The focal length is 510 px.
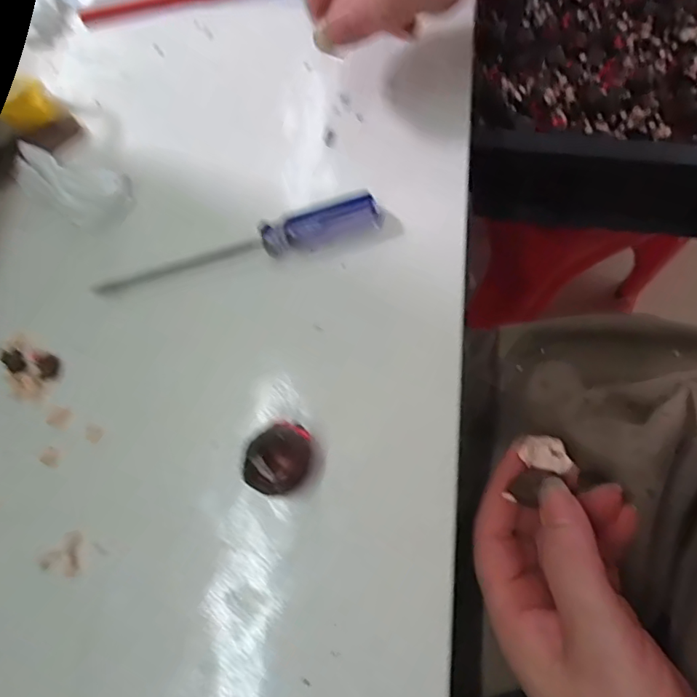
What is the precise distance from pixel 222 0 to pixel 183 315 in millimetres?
175

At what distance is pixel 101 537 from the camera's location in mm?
197

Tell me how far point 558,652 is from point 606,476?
10.3 centimetres

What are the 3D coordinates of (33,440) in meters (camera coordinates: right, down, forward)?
(-0.130, 0.038, 0.209)

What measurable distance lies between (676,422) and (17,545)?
332 mm

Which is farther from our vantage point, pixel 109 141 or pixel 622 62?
pixel 622 62

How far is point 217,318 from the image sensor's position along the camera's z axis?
0.732ft

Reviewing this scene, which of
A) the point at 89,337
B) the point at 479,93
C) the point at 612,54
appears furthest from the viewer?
the point at 612,54

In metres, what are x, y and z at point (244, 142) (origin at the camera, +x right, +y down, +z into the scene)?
(-0.051, -0.100, 0.251)

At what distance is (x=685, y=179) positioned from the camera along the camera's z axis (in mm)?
458

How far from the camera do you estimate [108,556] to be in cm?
19.4

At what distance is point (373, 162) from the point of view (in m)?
0.24

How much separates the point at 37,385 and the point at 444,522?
176mm

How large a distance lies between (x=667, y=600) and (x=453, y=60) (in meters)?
0.28

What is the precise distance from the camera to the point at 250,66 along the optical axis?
0.26 meters

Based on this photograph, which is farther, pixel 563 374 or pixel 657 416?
pixel 563 374

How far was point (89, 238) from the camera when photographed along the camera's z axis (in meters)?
0.23

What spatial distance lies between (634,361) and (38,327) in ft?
1.17

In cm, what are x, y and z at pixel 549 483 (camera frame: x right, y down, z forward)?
(8.5, 5.7, 21.9)

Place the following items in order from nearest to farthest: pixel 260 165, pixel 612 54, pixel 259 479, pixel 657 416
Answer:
pixel 259 479, pixel 260 165, pixel 657 416, pixel 612 54

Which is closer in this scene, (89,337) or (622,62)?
(89,337)

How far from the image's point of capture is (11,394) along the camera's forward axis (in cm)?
21.4

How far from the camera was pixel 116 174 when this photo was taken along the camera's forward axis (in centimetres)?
24.3
